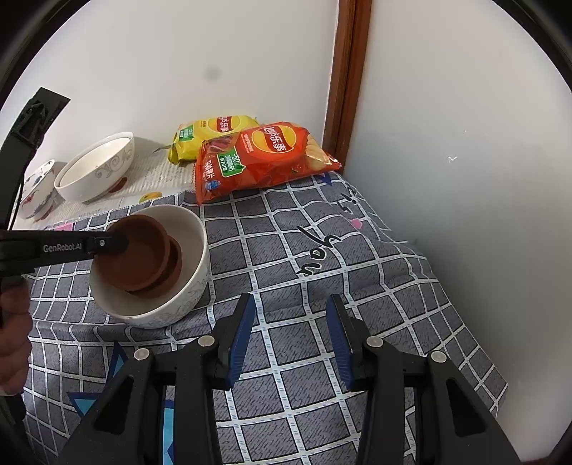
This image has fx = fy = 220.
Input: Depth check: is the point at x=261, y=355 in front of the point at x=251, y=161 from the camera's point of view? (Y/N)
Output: Y
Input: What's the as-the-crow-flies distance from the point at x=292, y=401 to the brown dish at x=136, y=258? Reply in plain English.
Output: It's about 18.0 centimeters.
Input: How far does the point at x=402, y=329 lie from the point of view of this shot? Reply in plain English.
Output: The depth is 17.6 centimeters.
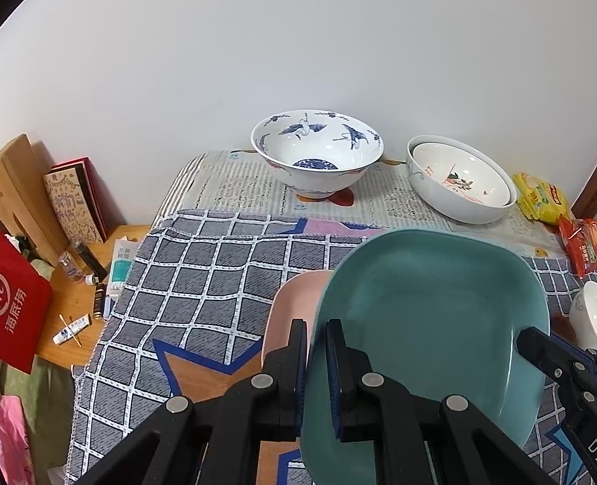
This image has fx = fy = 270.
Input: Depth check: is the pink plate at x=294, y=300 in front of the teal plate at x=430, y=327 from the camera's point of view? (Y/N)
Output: N
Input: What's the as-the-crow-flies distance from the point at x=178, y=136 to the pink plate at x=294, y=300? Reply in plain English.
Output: It's about 39.1 centimeters.
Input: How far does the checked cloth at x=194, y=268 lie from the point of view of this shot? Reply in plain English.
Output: The depth is 29.4 centimeters.
